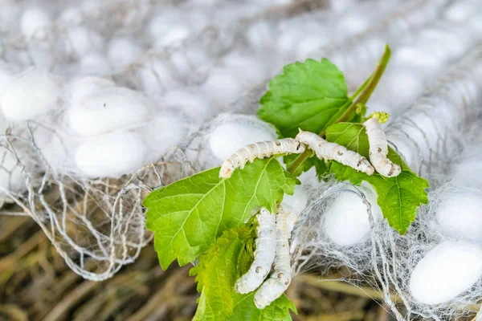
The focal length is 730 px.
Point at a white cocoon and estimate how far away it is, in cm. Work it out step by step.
Location: (108, 111)
Edge pixels: (67, 119), (149, 102)
Apparent size = √((149 - 67)² + (119 - 102)²) = 84 px
Real size ≈ 3.7 cm
Distance from the camera = focal length × real size / apparent size = 730 × 3.7 / 84 = 32.2 cm
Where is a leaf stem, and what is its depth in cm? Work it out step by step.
Location: (353, 101)
Edge pixels: (291, 172), (390, 50)
Apparent size = √((390 - 291)² + (172 - 50)²) = 157 px
Real size ≈ 6.7 cm
Distance from the camera = focal length × real size / apparent size = 730 × 6.7 / 157 = 31.2 cm
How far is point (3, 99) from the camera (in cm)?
33.1
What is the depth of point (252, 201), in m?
0.262
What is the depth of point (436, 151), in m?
0.344
